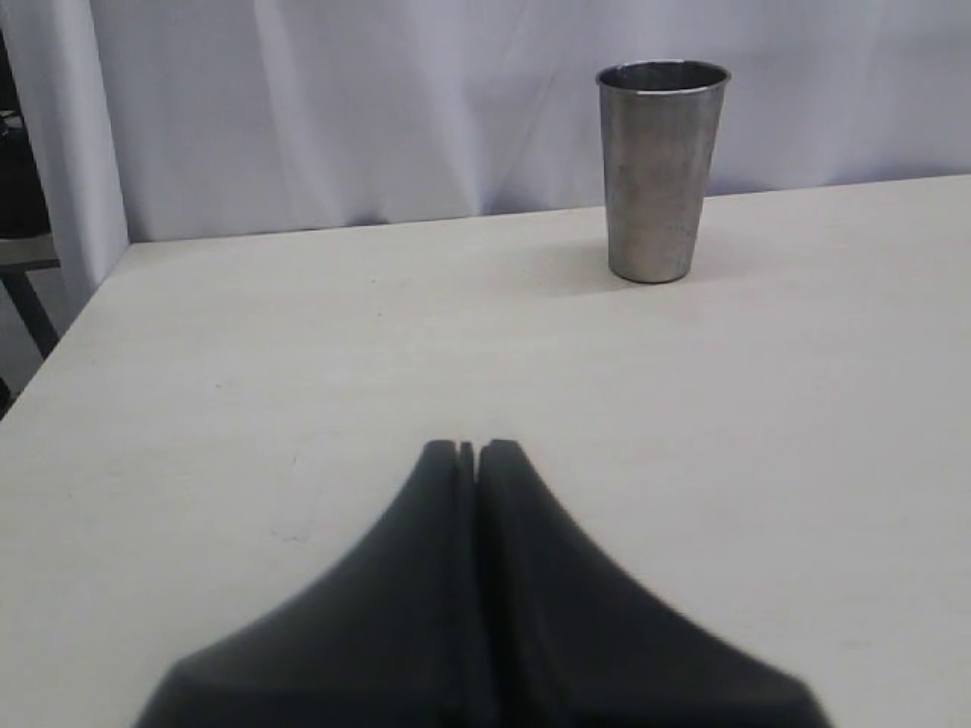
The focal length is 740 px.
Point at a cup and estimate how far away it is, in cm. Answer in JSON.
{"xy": [660, 169], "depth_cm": 50.0}
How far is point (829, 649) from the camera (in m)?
0.295
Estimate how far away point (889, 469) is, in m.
0.375
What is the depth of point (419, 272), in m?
0.589
